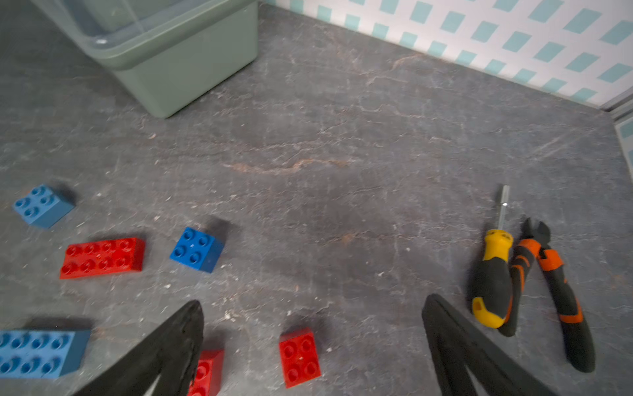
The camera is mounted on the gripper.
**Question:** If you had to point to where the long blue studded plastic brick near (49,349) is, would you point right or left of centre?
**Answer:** Left

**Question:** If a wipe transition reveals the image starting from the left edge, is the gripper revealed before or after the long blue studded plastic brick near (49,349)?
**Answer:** After

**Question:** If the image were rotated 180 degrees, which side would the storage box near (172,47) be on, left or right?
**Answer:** Right

